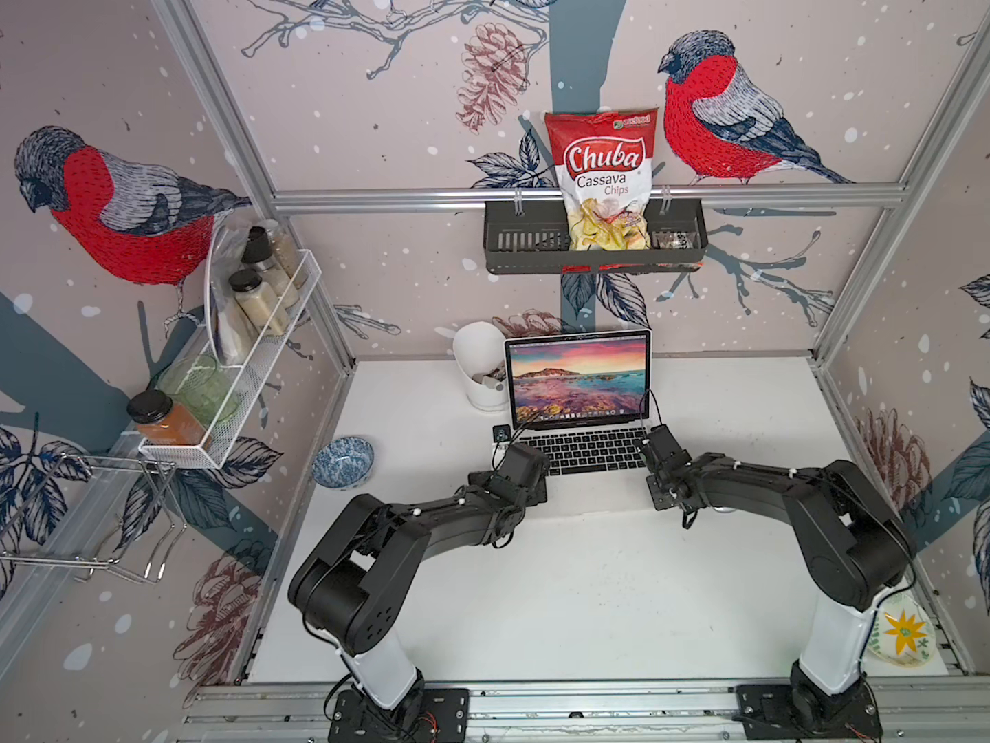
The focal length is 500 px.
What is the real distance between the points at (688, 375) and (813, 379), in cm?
30.0
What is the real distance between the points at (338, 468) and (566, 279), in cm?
63.4
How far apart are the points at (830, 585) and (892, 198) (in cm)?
78.4
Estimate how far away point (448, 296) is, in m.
1.148
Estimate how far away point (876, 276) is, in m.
1.068
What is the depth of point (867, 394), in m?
1.118
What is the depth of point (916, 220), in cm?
96.3
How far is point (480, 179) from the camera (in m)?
0.959
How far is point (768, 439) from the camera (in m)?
1.084
